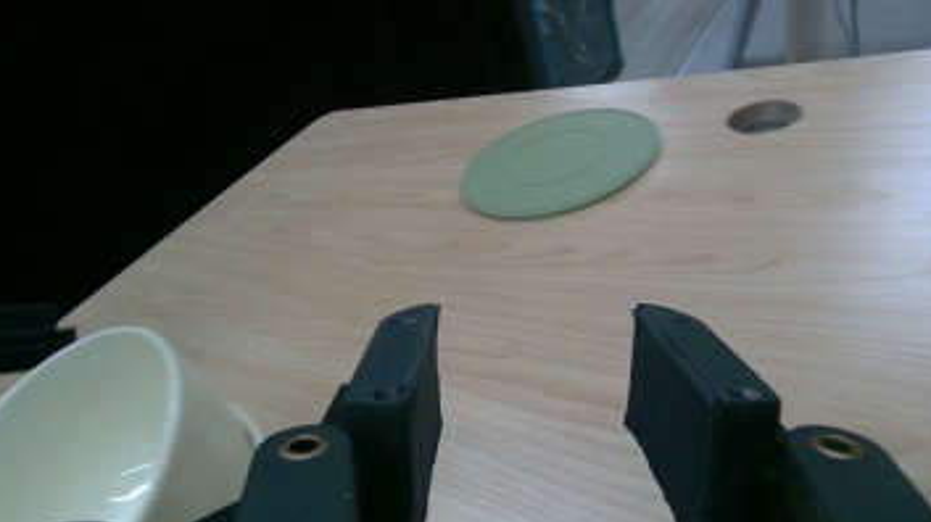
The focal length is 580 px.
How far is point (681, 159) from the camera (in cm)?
40.3
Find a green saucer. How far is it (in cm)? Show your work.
Pixel: (578, 154)
Endpoints: (463, 188), (658, 139)
Apparent size = sqrt((658 - 463)^2 + (188 - 139)^2) = 201 px
True size ≈ 15.4 cm
Distance = focal length * true size / apparent size = 580 * 15.4 / 201 = 44.4 cm
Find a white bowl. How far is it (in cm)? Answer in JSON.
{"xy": [112, 444], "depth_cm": 22.3}
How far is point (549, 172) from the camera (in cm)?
44.0
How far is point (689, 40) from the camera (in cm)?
221.8
